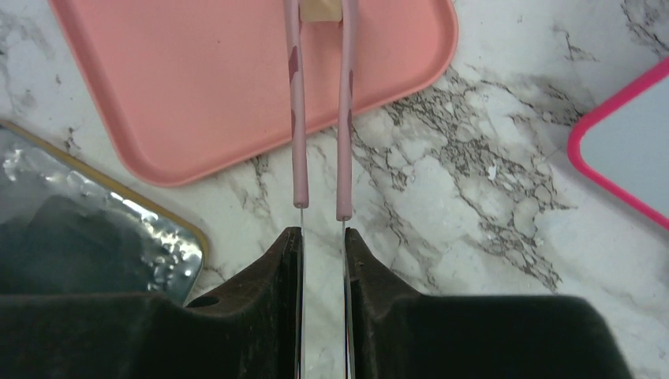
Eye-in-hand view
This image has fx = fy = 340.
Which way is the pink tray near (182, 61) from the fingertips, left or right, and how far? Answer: left 9.2 cm
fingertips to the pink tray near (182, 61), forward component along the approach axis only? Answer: 12.0 cm
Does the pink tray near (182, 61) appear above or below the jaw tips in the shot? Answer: above
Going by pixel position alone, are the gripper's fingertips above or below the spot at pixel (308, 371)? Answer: above
